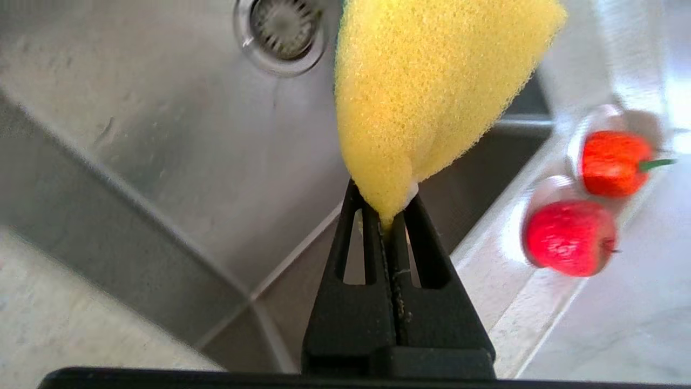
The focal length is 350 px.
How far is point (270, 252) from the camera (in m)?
0.472
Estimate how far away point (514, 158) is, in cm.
38.9
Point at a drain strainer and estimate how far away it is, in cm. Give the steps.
Pixel: (279, 28)
Edges: (238, 38), (325, 38)
Span in pixels = 325 - 238 = 87 px
Actual span ≈ 11.5 cm
Distance from the camera = focal length × actual span / span in pixels = 350 × 11.5 / 87 = 46.3 cm
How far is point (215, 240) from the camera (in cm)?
42.9
